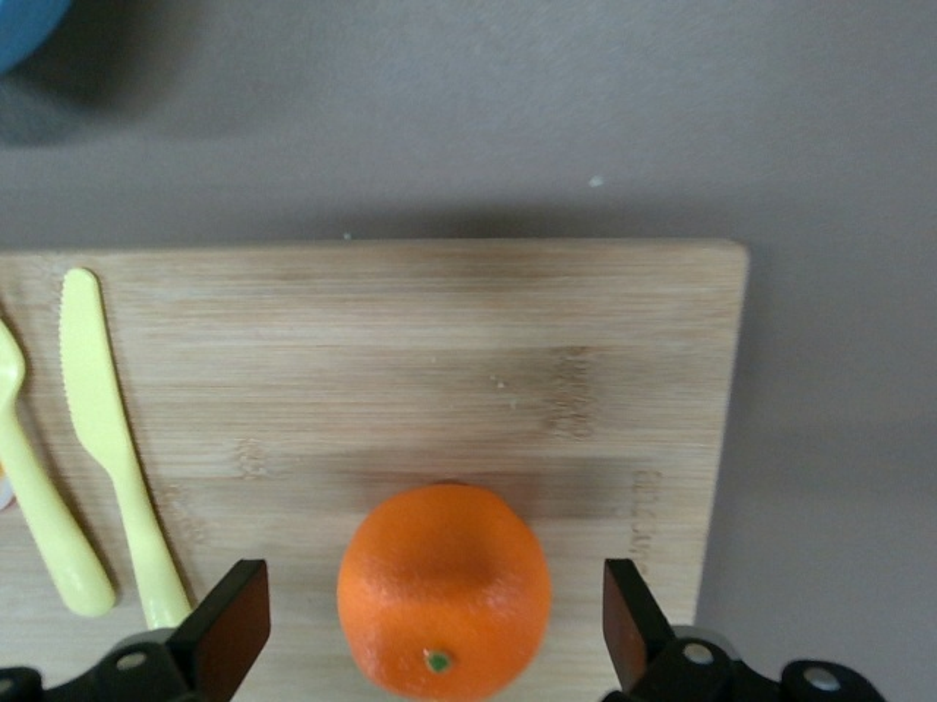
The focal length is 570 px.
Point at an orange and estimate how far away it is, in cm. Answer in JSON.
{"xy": [444, 576], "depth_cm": 17.8}
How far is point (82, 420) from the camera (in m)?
0.216
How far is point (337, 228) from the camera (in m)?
0.197
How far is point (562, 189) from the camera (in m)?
0.189
